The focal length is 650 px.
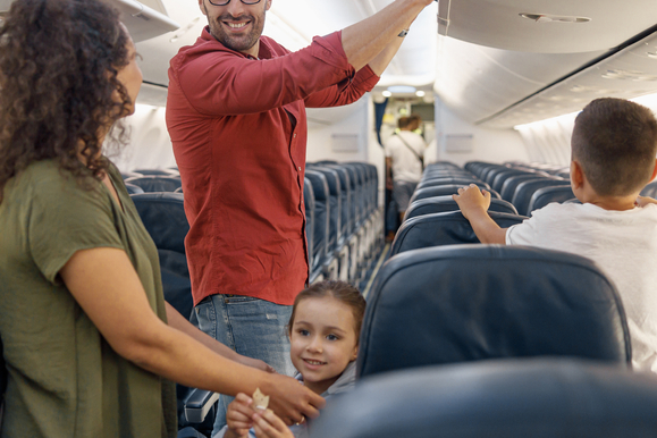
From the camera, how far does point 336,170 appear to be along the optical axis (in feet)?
25.1

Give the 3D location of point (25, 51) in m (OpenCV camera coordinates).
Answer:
(-0.57, -0.32, 1.24)

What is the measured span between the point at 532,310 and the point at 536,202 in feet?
9.13

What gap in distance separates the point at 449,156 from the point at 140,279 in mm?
15775

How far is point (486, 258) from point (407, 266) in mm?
171

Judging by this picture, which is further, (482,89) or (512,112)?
(512,112)

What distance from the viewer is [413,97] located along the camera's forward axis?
19586 millimetres

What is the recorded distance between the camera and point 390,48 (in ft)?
6.65

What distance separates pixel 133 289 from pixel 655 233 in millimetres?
1451

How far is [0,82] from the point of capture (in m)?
1.29

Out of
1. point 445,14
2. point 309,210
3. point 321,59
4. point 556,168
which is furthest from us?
point 556,168

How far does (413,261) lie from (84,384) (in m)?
0.69

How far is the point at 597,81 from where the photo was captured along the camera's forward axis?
638cm

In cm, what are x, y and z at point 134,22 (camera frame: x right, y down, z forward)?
(-139, -143, 466)

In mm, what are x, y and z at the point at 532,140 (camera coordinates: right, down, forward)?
(5396, -2086, 16634)

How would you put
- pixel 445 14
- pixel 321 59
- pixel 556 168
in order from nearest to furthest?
pixel 321 59
pixel 445 14
pixel 556 168

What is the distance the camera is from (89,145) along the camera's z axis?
1280 millimetres

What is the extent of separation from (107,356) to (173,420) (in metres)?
0.31

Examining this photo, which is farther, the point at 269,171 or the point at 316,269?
the point at 316,269

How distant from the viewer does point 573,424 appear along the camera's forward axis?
0.50m

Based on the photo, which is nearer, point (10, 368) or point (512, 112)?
point (10, 368)

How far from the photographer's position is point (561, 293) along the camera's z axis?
53.4 inches

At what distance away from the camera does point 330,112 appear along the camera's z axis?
41.7ft
